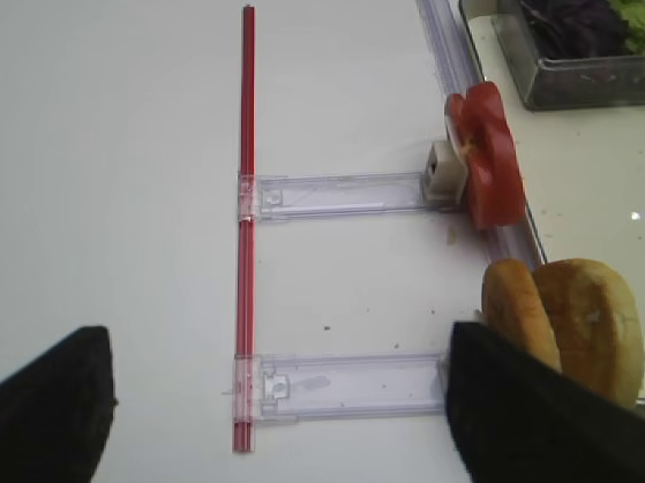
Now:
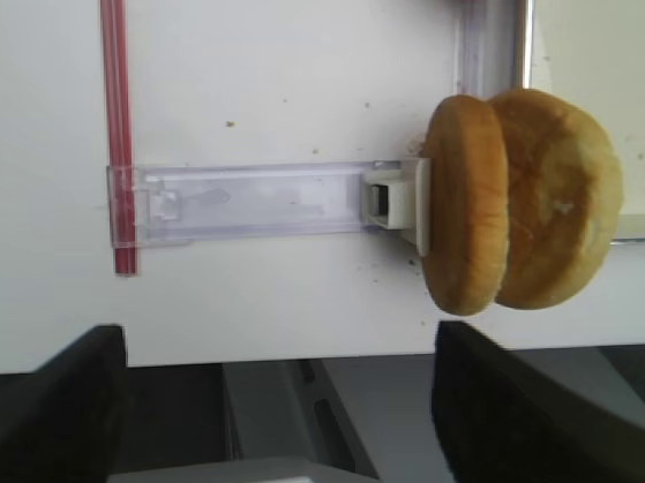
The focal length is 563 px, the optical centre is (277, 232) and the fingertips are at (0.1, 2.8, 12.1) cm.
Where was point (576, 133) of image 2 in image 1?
[582, 265]
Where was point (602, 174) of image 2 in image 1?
[608, 280]
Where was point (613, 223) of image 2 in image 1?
[633, 311]
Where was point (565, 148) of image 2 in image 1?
[579, 278]
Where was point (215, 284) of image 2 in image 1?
[318, 460]
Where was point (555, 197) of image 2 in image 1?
[586, 314]
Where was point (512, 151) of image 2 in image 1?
[547, 302]
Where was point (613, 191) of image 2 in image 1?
[622, 289]
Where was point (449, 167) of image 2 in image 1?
[497, 307]
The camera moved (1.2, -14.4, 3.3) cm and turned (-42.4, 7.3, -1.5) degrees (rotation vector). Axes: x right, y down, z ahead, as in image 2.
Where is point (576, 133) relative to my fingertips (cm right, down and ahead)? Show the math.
In image 1: (582, 265)
Lens distortion: small
Without the rotation = (582, 265) rotated by (42.4, -7.3, 1.5) degrees = (564, -199)
Shift in y = -199 - 133 = -332 px
Pixels from centre = -199 - 232 = -431 px
Depth = (focal length * move down - pixels from centre * move ahead) / shift = (563 * (-14.4) - (-431) * 3.3) / (-332) = (-8107.2 - (-1422.3)) / (-332) = -6684.9 / (-332) = 20.1 cm
Right of the camera = (x - centre x) * depth / focal length = (576 - 277) * 20.1 / 563 = 10.7 cm
Down from the camera = (y - centre y) * depth / focal length = (133 - 232) * 20.1 / 563 = -3.5 cm
Offset = (right, down, depth) - fingertips = (10.7, -3.5, 20.1) - (0.1, 2.8, 12.1) = (10.6, -6.3, 8.0) cm
Would the fingertips close on that exact spot? no
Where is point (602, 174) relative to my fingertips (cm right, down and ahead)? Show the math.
In image 1: (608, 280)
Lens distortion: small
Without the rotation = (608, 280) rotated by (42.4, -7.3, 1.5) degrees = (585, -175)
Shift in y = -175 - 174 = -349 px
Pixels from centre = -175 - 232 = -407 px
Depth = (focal length * move down - pixels from centre * move ahead) / shift = (563 * (-14.4) - (-407) * 3.3) / (-349) = (-8107.2 - (-1343.1)) / (-349) = -6764.1 / (-349) = 19.4 cm
Right of the camera = (x - centre x) * depth / focal length = (602 - 277) * 19.4 / 563 = 11.2 cm
Down from the camera = (y - centre y) * depth / focal length = (174 - 232) * 19.4 / 563 = -2.0 cm
Offset = (right, down, depth) - fingertips = (11.2, -2.0, 19.4) - (0.1, 2.8, 12.1) = (11.1, -4.8, 7.3) cm
Would the fingertips close on that exact spot? no
